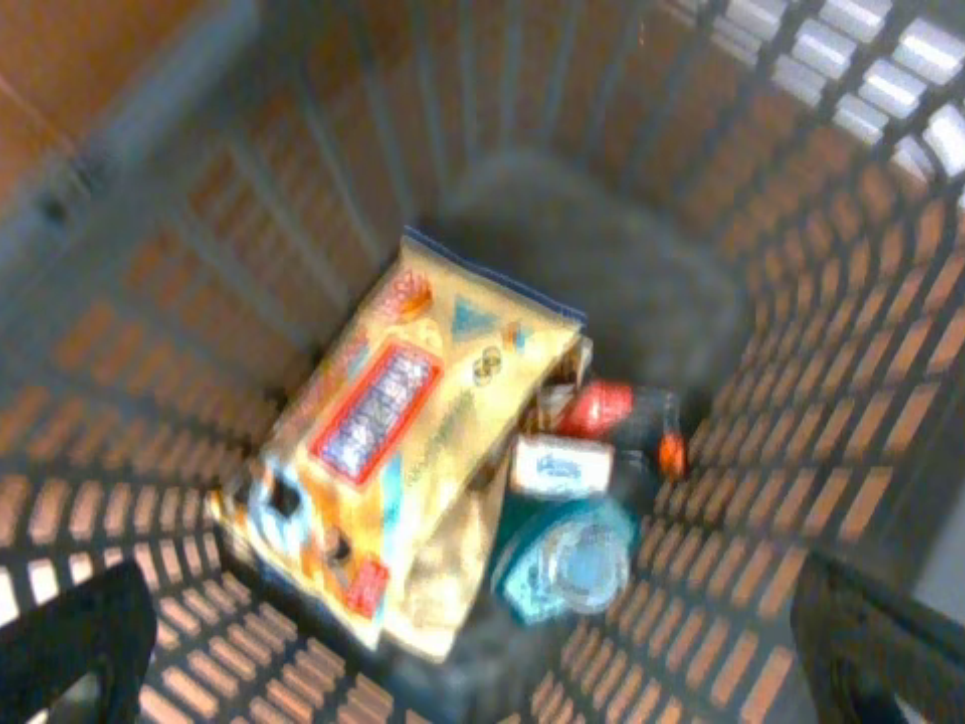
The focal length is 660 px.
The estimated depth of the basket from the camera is 39.9 centimetres.
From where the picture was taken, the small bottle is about 37.7 centimetres away.
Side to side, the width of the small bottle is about 8.7 centimetres.
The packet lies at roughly 36.5 centimetres from the camera.
